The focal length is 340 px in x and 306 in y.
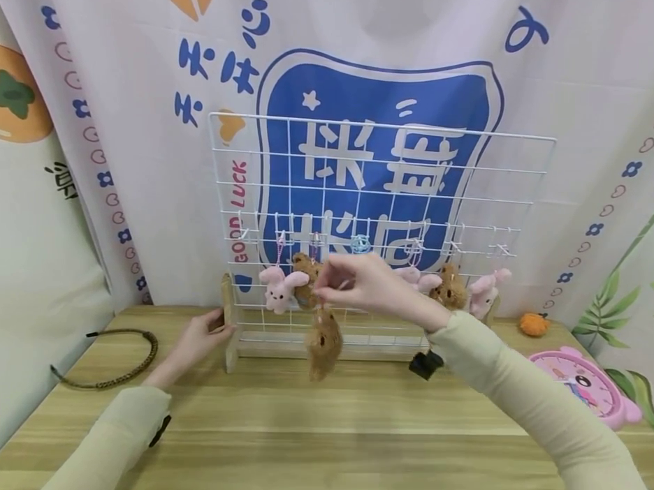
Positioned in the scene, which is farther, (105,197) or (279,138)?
(105,197)

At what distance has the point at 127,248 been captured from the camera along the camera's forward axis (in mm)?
727

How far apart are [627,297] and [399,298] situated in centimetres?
57.9

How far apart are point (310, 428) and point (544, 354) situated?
0.49 meters

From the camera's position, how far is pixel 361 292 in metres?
0.36

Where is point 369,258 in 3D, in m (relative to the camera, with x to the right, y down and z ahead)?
(0.048, 0.017, 0.372)

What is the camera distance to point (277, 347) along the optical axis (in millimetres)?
642

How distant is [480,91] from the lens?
51.9 cm

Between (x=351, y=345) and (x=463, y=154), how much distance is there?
0.43 meters

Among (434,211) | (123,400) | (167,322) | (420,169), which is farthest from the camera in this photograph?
(167,322)

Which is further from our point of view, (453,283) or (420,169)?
(420,169)

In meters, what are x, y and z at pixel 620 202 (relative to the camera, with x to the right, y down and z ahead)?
(0.549, -0.089, 0.599)

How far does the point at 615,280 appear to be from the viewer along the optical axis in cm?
65.3

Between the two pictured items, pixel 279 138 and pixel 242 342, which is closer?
pixel 279 138

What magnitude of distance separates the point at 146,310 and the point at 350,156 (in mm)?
576

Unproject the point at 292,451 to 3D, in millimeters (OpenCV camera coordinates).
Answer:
(-50, 337, 498)

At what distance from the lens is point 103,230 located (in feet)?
2.17

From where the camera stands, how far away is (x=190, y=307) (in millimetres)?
769

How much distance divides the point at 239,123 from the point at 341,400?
53.2 centimetres

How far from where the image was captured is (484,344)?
1.064ft

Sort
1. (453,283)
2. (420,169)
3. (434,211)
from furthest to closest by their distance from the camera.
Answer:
(434,211) > (420,169) > (453,283)

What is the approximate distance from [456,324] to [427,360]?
0.06 m

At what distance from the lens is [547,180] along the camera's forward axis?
0.57 m
